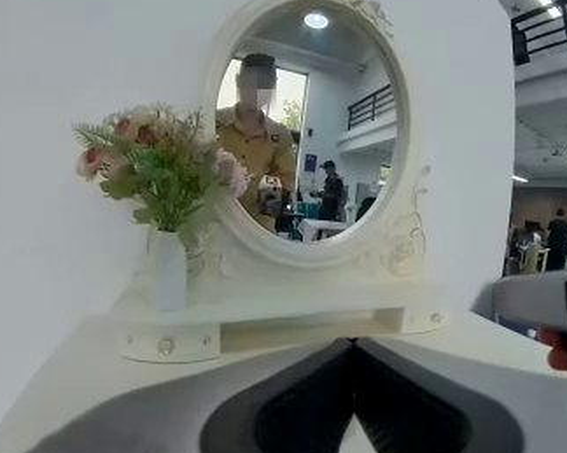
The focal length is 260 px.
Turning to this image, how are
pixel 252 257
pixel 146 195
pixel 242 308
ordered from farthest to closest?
pixel 252 257 → pixel 242 308 → pixel 146 195

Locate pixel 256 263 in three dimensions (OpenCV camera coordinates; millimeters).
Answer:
(-55, 74, 544)

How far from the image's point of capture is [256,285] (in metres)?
0.550

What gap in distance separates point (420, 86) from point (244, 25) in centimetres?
45.6

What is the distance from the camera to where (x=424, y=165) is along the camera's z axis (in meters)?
0.596

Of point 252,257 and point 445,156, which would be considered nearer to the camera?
point 252,257

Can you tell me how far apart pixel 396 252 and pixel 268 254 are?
316 millimetres

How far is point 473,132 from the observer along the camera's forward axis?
0.657 meters

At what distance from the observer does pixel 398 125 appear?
586mm

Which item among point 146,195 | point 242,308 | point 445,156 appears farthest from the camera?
point 445,156

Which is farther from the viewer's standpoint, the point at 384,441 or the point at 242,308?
the point at 242,308

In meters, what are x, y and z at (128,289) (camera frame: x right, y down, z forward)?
(-0.285, 0.116, 0.469)

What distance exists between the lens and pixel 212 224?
50.9 cm

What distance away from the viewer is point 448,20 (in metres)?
0.578

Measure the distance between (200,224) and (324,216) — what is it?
0.859 feet

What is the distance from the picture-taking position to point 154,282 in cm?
40.9

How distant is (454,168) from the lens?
0.639 m

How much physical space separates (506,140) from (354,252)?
2.578ft

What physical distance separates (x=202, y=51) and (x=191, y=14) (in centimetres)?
8.7

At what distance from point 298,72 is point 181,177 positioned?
1.123ft

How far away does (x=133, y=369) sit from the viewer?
0.382 meters

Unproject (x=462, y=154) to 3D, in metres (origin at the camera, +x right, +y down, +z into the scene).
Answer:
(0.528, -0.212, 0.649)

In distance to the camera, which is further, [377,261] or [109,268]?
[377,261]
